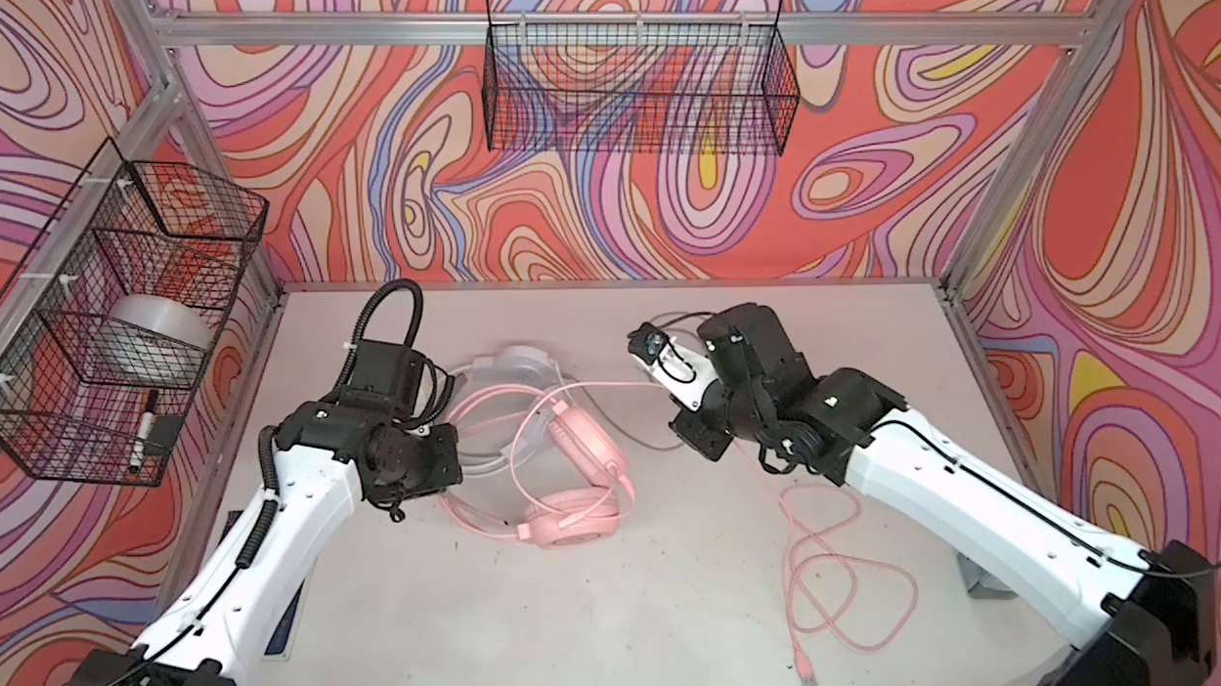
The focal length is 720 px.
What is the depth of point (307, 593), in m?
0.88
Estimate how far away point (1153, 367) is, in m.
0.84
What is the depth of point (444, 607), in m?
0.88
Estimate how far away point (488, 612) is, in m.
0.88
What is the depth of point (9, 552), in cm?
70.0
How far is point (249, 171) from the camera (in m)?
1.09
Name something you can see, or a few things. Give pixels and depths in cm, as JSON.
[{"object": "white tape roll", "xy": [140, 336], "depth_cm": 71.1}]
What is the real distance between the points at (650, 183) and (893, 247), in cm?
45.3
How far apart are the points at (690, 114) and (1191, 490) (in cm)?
76.4
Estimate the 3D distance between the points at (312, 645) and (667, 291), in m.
0.78
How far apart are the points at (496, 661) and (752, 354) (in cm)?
50.1
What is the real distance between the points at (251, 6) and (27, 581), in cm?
71.8
